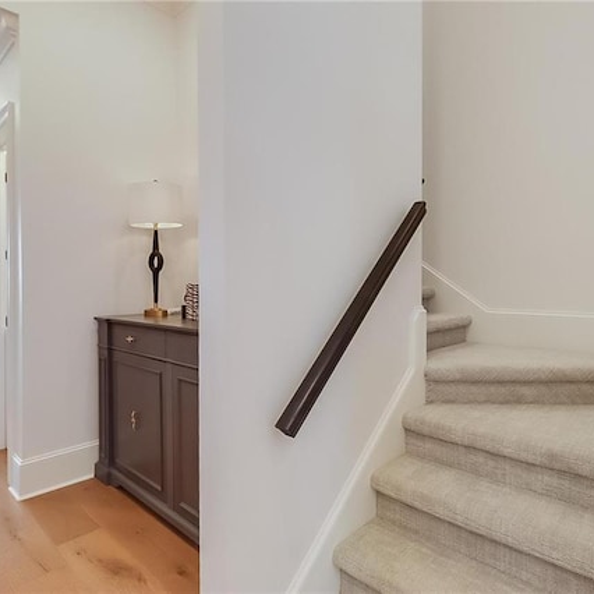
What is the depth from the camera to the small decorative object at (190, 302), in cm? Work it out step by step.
Edges: (190, 283), (190, 320)
Actual size across the line of sight ≈ 21.0 cm
Size in pixels = 320 - 283 = 37 px
Focal length ≈ 430 px
Distance from the camera = focal length × actual size / size in pixels = 430 × 21.0 / 37 = 244.1 cm
